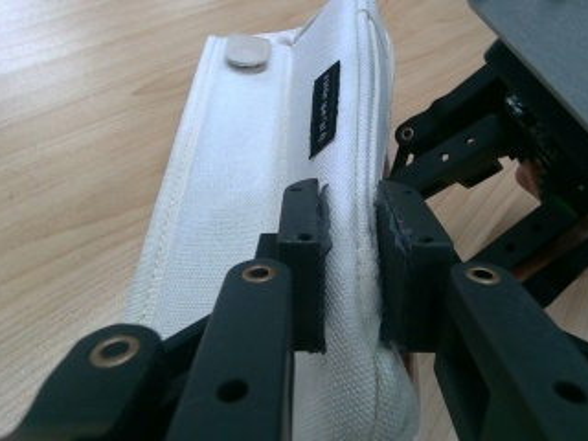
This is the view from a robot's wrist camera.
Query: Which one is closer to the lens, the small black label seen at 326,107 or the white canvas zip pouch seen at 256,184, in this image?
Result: small black label
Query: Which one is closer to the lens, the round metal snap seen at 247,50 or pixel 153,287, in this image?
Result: pixel 153,287
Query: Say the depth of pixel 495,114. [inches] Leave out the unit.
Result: 5.4
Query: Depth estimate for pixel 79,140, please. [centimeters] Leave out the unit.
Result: 20.9
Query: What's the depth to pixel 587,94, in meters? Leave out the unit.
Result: 0.082
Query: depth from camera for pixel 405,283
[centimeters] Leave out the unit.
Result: 8.2
